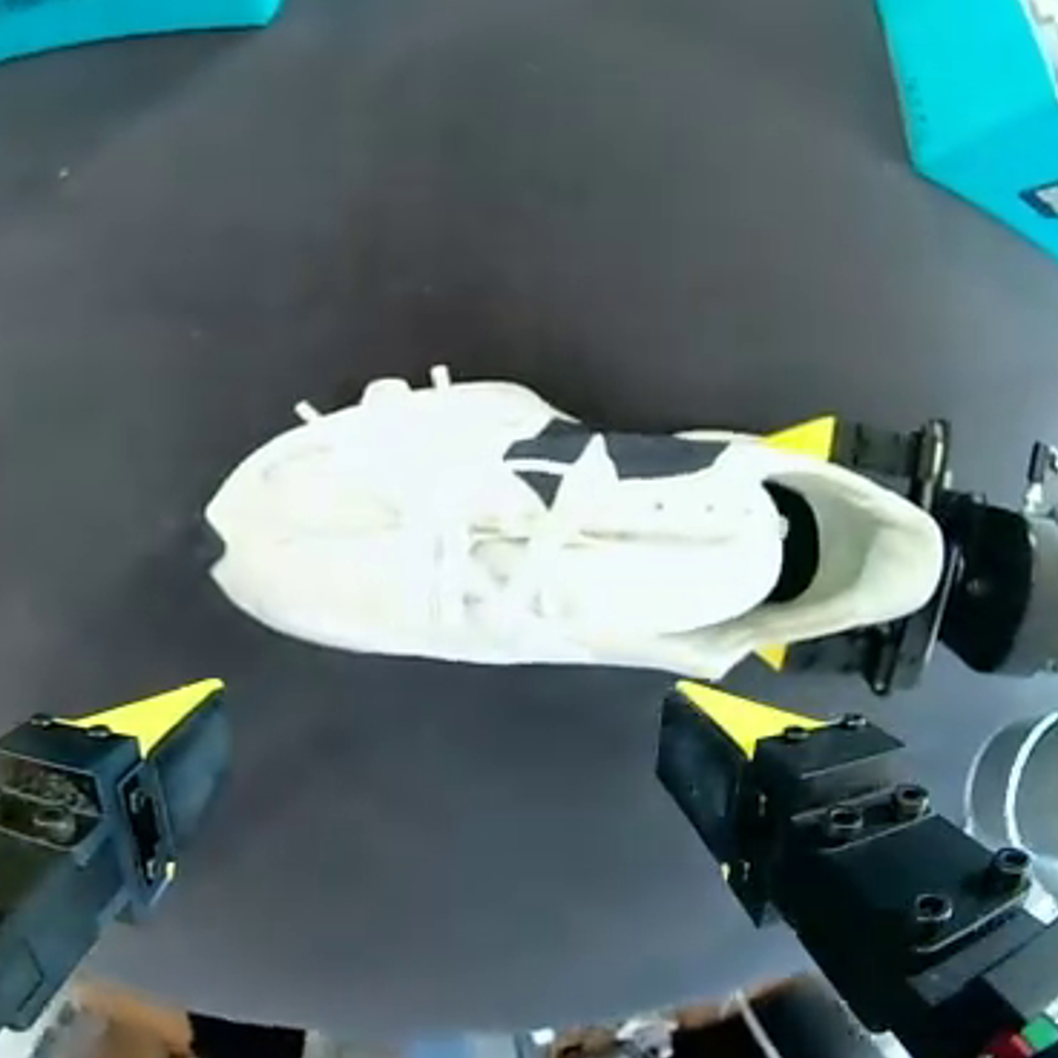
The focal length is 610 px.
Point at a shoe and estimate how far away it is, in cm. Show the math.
Pixel: (435, 521)
Edge pixels: (561, 662), (584, 428)
Size in pixels = sqrt((584 - 561)^2 + (662 - 428)^2) = 235 px
True size: about 8.4 cm
Distance = focal length * true size / size in pixels = 610 * 8.4 / 235 = 21.8 cm
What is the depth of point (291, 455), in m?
0.210
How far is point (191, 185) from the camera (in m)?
0.255
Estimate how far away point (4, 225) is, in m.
0.245
